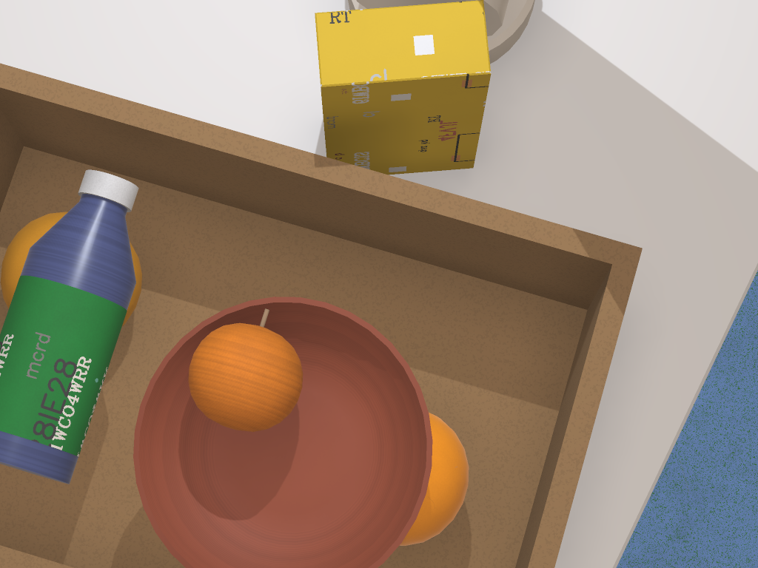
The camera is separated from the bowl at (297, 467) by 99.4 cm.
Measured from the camera, pixel (215, 138) is 99.4 cm away.
Relative to the camera, the box at (404, 85) sits at a depth of 95.4 cm.
The estimated depth of the bottle at (65, 329) from the camera is 95.4 cm.
From where the picture was taken, pixel (625, 7) is about 113.9 cm away.
Out of pixel (44, 304) and pixel (729, 550), the one further from the camera is pixel (729, 550).
